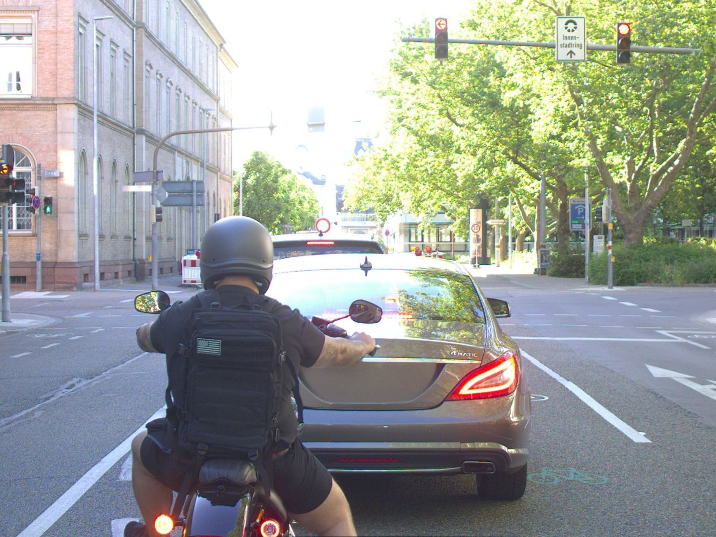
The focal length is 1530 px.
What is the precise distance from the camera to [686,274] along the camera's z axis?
5313 centimetres

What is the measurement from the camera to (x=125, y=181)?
2177 inches

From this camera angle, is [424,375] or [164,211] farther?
[164,211]

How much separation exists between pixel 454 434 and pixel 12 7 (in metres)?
42.9

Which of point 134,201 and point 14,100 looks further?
point 134,201

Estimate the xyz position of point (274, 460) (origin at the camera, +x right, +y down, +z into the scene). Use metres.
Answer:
(-0.27, 0.62, 4.98)

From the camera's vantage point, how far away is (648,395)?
15495 millimetres

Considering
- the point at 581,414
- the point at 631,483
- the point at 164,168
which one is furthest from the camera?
the point at 164,168

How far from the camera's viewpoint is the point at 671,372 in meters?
18.5

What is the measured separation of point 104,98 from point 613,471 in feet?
141

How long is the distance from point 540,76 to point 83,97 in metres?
18.3

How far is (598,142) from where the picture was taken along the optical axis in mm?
56100

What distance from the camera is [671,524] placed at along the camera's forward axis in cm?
841

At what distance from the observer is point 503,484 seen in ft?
27.5

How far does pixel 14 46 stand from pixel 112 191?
216 inches

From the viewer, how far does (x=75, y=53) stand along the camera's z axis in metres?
48.3

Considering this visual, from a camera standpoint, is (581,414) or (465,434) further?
(581,414)

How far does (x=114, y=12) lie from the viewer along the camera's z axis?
53.4 metres

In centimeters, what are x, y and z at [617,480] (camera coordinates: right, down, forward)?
(167, 136, 987)

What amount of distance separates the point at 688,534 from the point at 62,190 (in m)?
42.0

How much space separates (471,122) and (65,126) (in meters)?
31.9

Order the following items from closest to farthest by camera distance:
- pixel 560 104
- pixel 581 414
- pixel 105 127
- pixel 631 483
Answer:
pixel 631 483
pixel 581 414
pixel 105 127
pixel 560 104

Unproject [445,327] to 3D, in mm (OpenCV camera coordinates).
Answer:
(461, 308, 8020)
